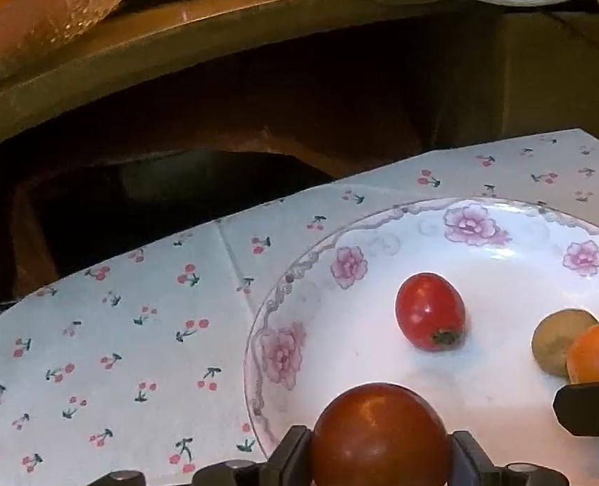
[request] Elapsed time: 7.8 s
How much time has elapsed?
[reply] 7.8 seconds
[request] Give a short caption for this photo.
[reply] Small produce on a floral plate
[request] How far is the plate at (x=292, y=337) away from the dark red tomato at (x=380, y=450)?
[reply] 92 mm
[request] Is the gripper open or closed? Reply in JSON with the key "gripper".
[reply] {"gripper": "closed around an object"}
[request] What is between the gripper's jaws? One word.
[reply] Tomato
